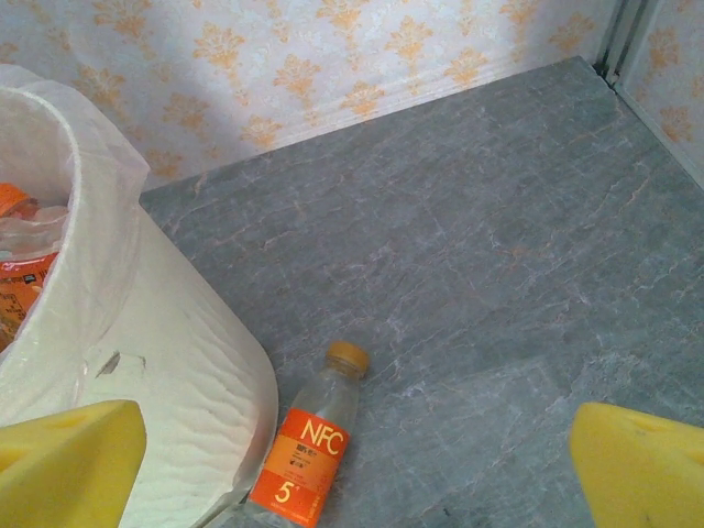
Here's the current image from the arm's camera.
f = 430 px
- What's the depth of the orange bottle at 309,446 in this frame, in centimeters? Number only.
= 34.2
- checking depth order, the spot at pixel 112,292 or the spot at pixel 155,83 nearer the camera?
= spot at pixel 112,292
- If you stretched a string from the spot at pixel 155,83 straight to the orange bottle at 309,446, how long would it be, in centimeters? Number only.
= 42.5
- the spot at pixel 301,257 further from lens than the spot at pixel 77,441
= Yes.
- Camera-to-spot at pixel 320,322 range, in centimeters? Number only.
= 45.9
